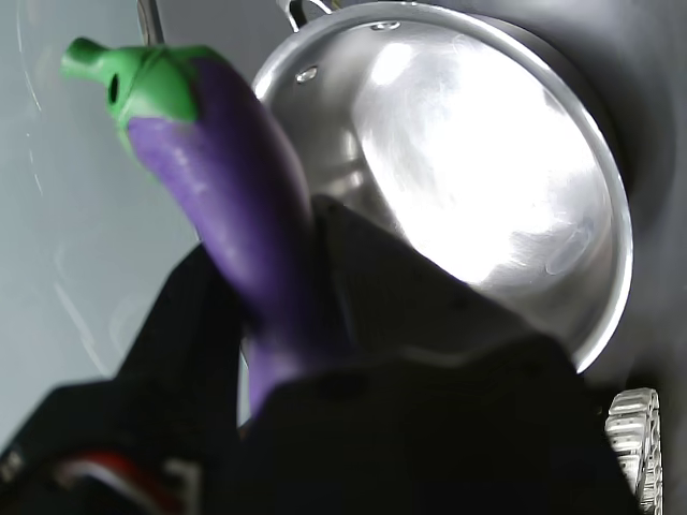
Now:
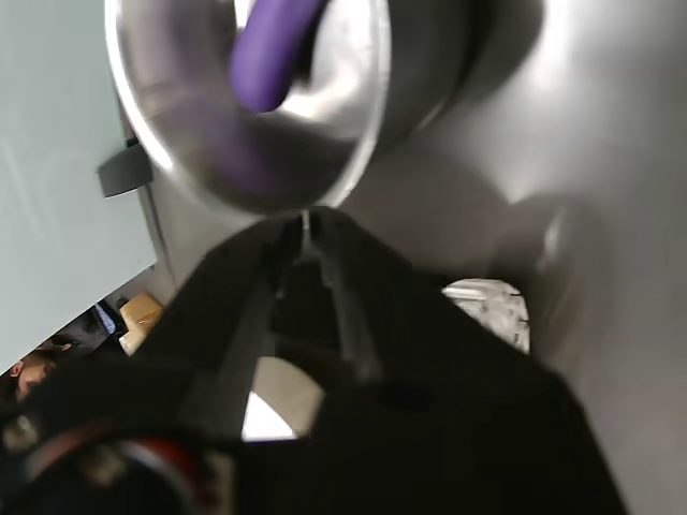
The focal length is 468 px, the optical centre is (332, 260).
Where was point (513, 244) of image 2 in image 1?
[649, 354]
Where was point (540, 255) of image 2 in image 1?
[670, 359]
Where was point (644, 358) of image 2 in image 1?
out of view
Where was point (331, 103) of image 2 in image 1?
[489, 260]
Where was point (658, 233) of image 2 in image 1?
out of view
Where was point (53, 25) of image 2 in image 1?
[125, 168]
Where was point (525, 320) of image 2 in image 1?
[657, 409]
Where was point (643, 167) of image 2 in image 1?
out of view
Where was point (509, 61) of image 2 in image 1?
[651, 211]
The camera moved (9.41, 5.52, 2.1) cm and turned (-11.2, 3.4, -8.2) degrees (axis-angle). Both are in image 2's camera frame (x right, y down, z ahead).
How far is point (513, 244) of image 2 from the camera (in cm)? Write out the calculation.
Same point in image 1: (649, 354)
Lens distortion: too large to triangulate
Depth by eye ≈ 26.0 cm
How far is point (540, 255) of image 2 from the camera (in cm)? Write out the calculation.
Same point in image 1: (670, 359)
Lens distortion: too large to triangulate
Depth by eye ≈ 25.0 cm
